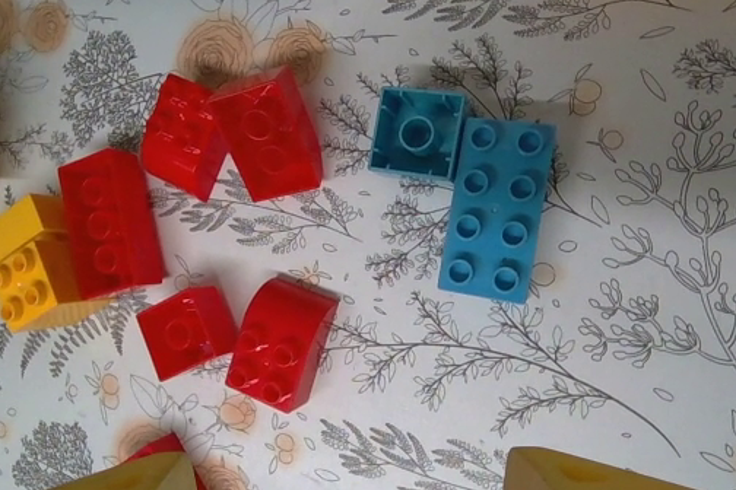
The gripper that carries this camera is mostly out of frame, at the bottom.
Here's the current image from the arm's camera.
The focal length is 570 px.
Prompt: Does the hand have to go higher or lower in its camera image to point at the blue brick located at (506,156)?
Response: up

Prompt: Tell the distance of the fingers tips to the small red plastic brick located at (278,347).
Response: 13.7 cm

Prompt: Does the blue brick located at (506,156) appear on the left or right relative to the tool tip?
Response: right

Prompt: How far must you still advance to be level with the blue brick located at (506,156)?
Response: 12.7 cm

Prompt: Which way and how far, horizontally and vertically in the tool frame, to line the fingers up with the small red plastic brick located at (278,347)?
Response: left by 2.6 cm, then down by 5.7 cm

